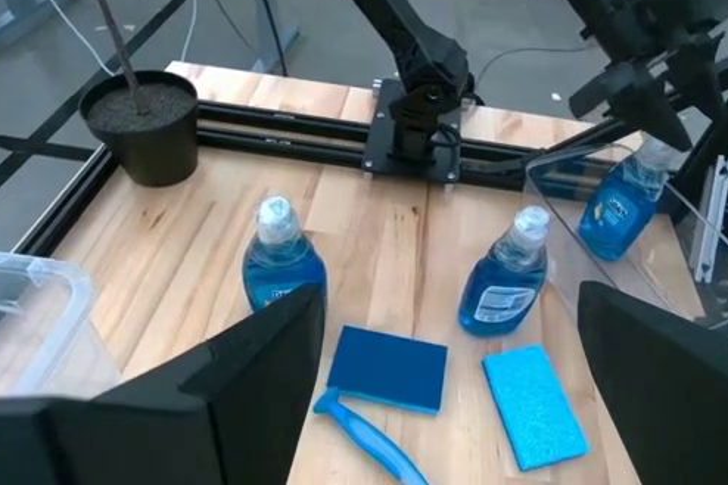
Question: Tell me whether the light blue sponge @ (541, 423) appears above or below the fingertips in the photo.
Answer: The light blue sponge @ (541, 423) appears below the fingertips in the photo.

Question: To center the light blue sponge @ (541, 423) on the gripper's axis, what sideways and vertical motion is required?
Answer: 10.4 centimetres to the right and 25.6 centimetres down to line up with the light blue sponge @ (541, 423).

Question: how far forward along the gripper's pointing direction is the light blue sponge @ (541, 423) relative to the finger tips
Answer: 24.1 centimetres forward.

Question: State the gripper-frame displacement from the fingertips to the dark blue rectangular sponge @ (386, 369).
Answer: I'd say 3.5 centimetres to the left, 22.3 centimetres down and 27.4 centimetres forward.

